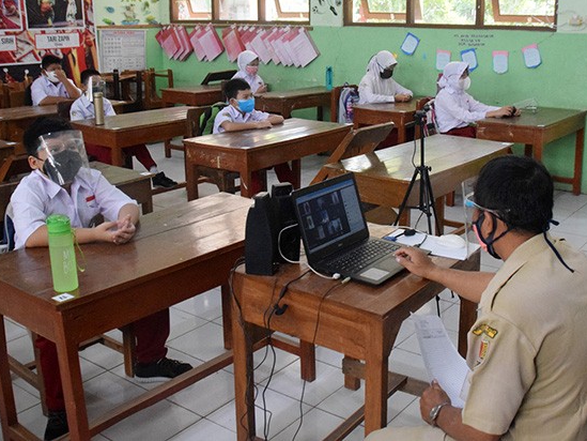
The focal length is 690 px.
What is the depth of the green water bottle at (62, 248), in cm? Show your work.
Opposite edges: (58, 213), (67, 293)
Real span ≈ 22.3 cm
Span in the image = sqrt((67 - 58)^2 + (293 - 213)^2) = 81 px
Depth = focal length * real span / span in the image = 690 * 22.3 / 81 = 190.0 cm
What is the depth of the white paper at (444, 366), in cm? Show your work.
Opposite edges: (421, 314), (461, 408)
Real span ≈ 26.0 cm
Span in the image = sqrt((461 - 421)^2 + (408 - 314)^2) = 102 px
Depth = focal length * real span / span in the image = 690 * 26.0 / 102 = 175.9 cm
